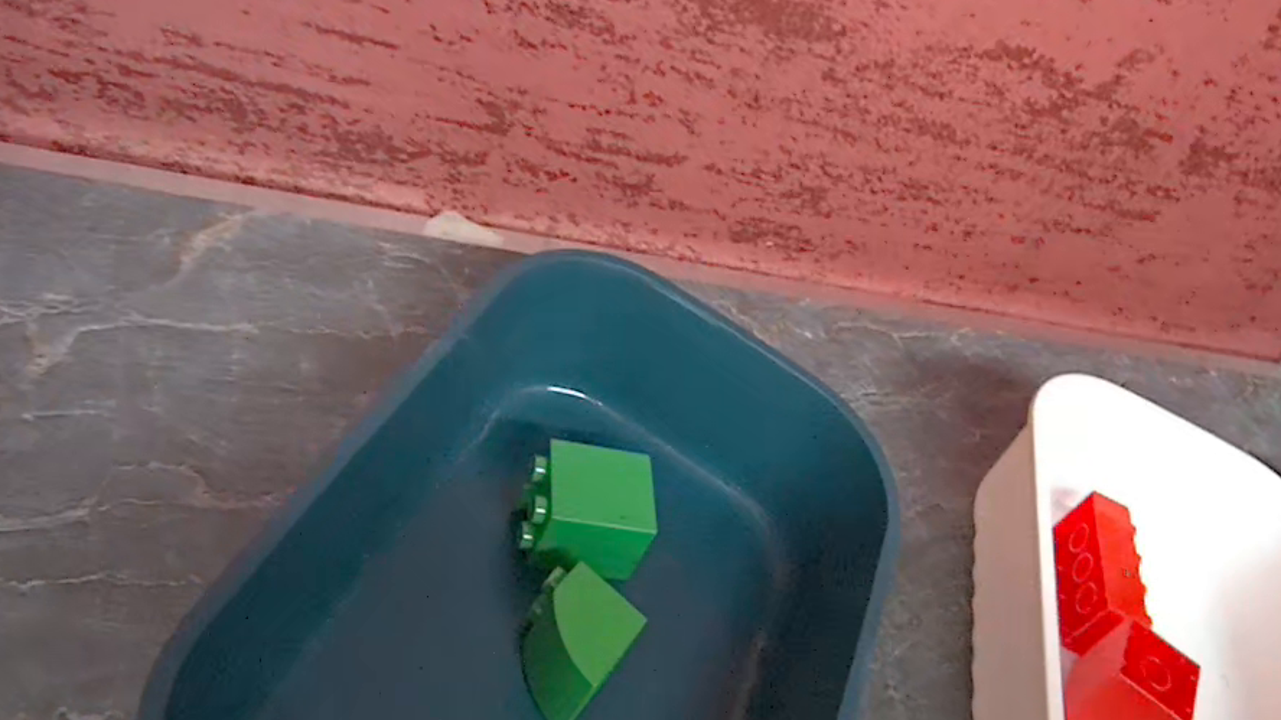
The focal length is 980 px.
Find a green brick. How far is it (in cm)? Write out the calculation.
Location: (590, 486)
Endpoints: (527, 493), (655, 523)
Span in pixels = √((655 − 527)² + (523 − 493)²) = 131 px
Physical span ≈ 4.5 cm
Distance = focal length × physical span ÷ span in pixels = 980 × 4.5 ÷ 131 = 33.7 cm
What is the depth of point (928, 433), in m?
0.48
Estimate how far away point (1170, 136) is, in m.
0.52
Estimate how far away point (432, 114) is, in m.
0.43
